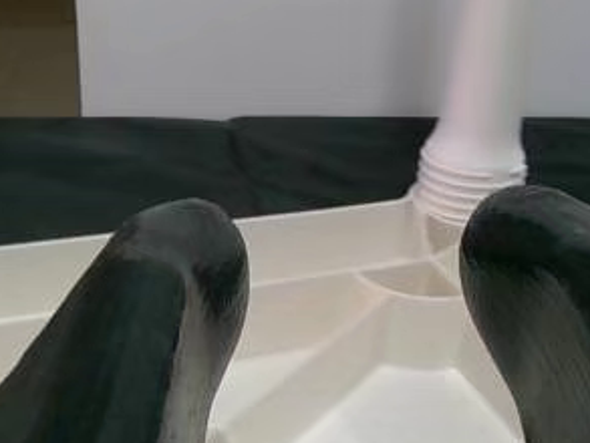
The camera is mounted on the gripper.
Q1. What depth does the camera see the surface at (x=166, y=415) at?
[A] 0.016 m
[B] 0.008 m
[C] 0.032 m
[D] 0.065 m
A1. [D] 0.065 m

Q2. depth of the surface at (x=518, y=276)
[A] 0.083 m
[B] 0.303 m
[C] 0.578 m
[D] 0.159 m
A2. [A] 0.083 m

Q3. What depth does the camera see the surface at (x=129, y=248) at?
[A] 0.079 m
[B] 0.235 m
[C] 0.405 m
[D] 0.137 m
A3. [A] 0.079 m

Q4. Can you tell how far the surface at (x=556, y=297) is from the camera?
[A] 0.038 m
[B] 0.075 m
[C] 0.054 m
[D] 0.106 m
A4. [B] 0.075 m

